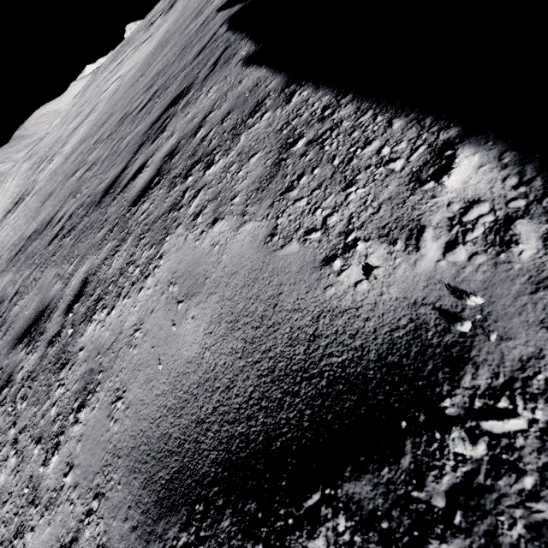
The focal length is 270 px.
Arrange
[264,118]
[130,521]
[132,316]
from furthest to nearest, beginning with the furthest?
[264,118], [132,316], [130,521]

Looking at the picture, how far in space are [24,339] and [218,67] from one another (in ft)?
14.5

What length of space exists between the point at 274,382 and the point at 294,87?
6.28 ft

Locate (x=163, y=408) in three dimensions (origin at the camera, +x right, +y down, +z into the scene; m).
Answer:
(-0.47, 0.57, 1.16)

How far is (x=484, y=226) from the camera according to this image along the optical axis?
69 cm

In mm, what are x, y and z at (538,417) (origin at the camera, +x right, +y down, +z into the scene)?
(482, 261, 500)

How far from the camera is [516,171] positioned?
0.70 meters

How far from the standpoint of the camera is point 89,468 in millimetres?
1311

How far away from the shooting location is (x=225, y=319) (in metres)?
1.16

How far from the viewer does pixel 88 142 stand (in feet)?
37.4

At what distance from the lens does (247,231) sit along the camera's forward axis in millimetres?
1347

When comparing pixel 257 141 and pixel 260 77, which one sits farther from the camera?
pixel 260 77

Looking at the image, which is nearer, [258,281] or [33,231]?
[258,281]

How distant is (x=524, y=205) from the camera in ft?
2.16

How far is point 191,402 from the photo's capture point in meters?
1.08

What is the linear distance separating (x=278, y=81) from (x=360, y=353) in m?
2.21

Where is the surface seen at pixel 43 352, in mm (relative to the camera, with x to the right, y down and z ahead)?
(-2212, 751, 2627)

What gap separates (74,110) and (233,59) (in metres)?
26.5

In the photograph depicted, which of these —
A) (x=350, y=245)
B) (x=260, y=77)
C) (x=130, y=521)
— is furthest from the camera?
(x=260, y=77)

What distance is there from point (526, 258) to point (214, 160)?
6.68ft

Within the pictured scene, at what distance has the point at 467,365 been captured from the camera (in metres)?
0.60

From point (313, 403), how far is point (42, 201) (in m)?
14.0

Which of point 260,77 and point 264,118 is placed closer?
point 264,118
